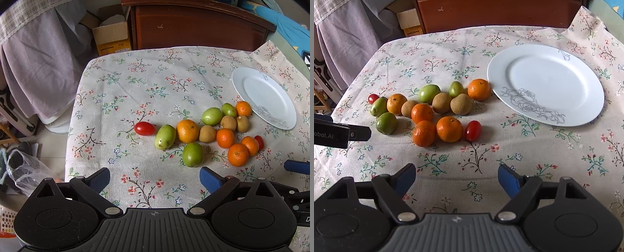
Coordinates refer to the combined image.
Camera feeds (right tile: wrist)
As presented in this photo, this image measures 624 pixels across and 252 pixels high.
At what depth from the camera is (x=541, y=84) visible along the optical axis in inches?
9.88

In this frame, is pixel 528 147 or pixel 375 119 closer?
pixel 528 147

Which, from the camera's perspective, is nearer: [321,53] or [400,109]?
[400,109]

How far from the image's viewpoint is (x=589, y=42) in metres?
0.296

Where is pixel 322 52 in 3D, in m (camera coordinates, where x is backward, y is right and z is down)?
(-0.475, -0.618, -0.321)

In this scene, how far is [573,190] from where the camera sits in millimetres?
75

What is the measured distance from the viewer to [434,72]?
1.000 ft

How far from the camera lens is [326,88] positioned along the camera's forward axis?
63.1cm

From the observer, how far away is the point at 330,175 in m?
0.190

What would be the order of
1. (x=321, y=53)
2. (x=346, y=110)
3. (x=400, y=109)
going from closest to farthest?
(x=400, y=109) → (x=346, y=110) → (x=321, y=53)

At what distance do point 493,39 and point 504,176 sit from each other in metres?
0.330

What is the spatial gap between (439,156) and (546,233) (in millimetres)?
165

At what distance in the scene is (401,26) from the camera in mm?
524

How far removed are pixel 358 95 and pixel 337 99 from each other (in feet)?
2.105

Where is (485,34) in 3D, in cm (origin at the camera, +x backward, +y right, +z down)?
(-35.9, 4.1, -21.4)

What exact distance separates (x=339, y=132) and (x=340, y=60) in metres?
0.607

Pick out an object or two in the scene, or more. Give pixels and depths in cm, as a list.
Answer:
- empty white plate (547, 80): 25.6 cm

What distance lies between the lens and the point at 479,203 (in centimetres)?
16.1
